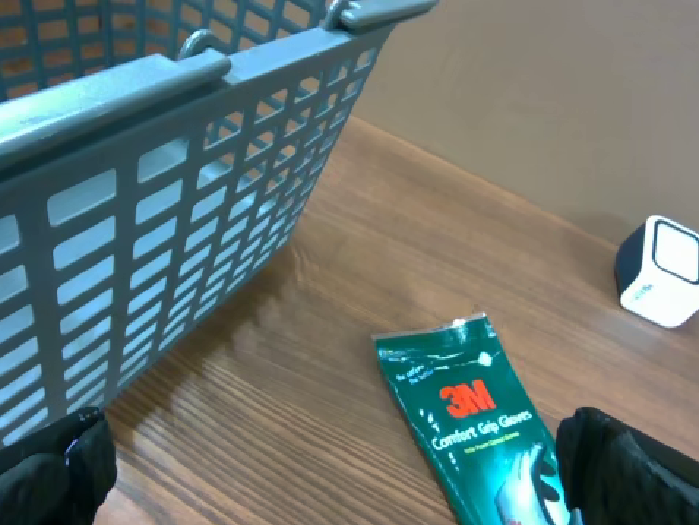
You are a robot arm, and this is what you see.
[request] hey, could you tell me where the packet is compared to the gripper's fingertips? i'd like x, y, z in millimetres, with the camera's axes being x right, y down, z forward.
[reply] (122, 114, 309)
